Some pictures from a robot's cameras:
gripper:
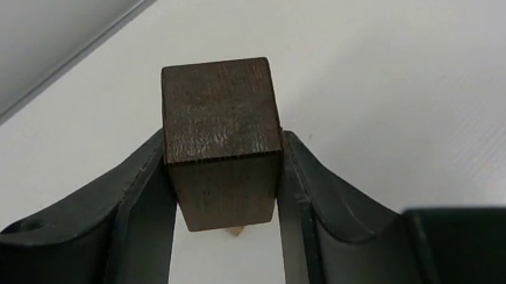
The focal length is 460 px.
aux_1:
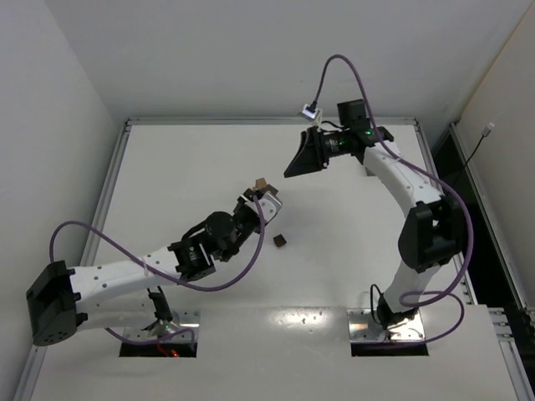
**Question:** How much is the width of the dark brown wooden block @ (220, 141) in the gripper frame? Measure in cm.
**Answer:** 3.1 cm

